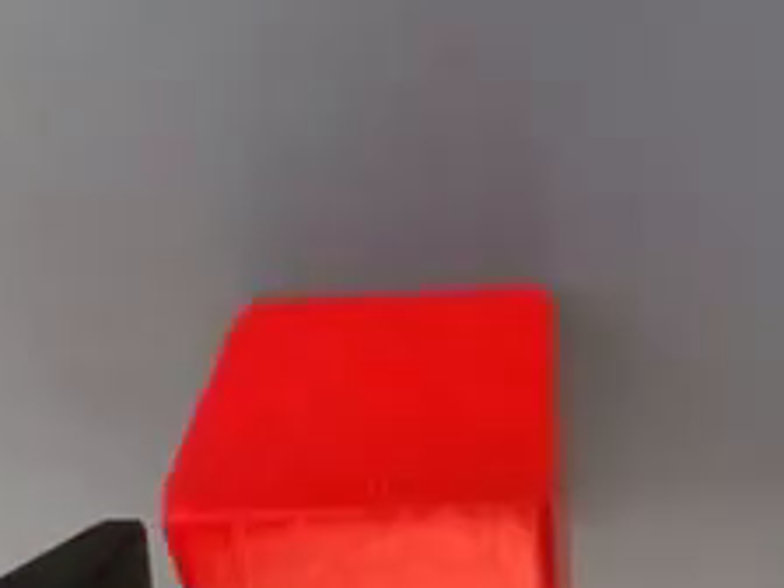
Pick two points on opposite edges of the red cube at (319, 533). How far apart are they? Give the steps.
True size ≈ 2.9 cm
Opposite edges: (166, 538), (558, 527)
Size in pixels = √((558 - 166)² + (538 - 527)²) = 392 px
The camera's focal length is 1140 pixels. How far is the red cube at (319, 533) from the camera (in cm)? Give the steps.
Distance from the camera = focal length × true size / size in pixels = 1140 × 2.9 / 392 = 8.4 cm
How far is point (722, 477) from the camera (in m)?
0.115
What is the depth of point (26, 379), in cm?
11.8
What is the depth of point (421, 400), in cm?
9.2
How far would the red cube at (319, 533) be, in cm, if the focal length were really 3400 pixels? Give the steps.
Distance from the camera = focal length × true size / size in pixels = 3400 × 2.9 / 392 = 25.2 cm
